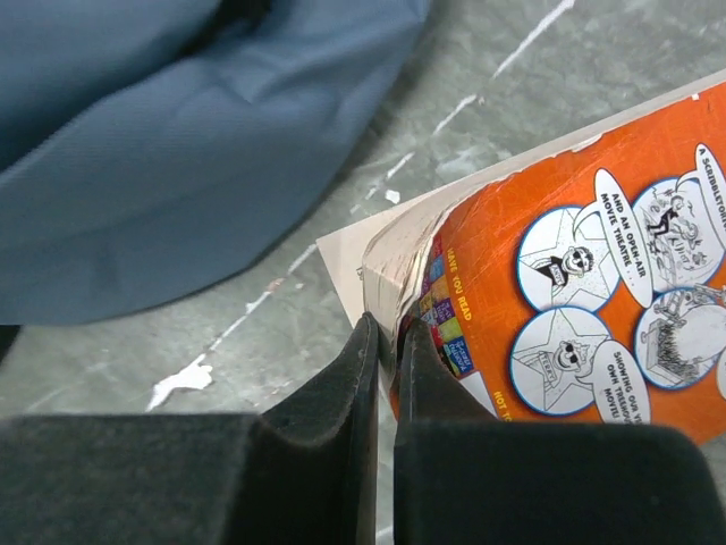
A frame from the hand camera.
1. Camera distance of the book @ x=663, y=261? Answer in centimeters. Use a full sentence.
Relative to the camera, the book @ x=663, y=261 sits at a depth of 16.2 cm.
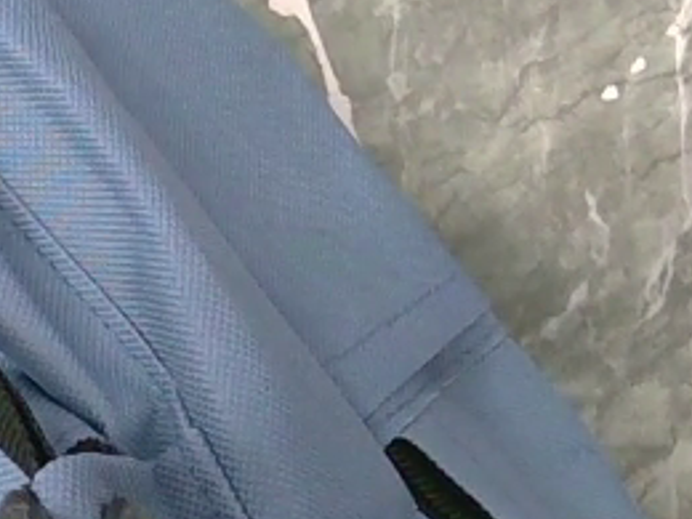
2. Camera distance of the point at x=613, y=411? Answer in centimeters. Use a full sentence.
Relative to the camera, the point at x=613, y=411 sits at a depth of 32.3 cm.
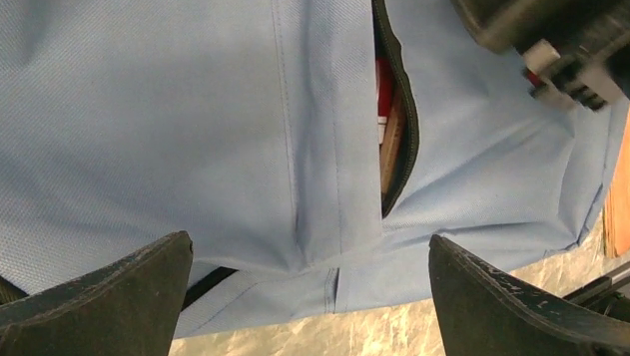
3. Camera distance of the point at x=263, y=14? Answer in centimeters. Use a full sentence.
Relative to the camera, the point at x=263, y=14 sits at a depth of 24.1 cm.
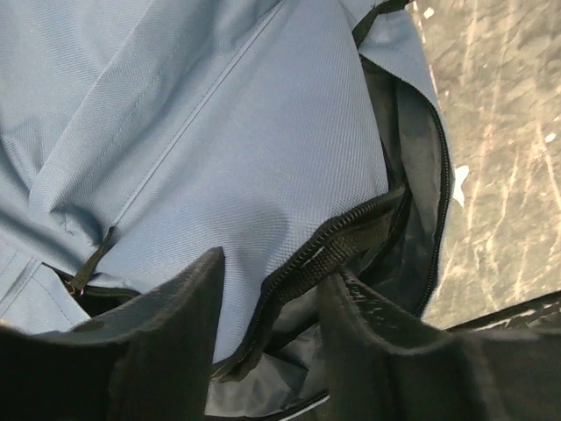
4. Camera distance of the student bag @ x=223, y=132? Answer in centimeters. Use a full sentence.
Relative to the camera, the student bag @ x=223, y=132 sits at a depth of 22.9 cm.
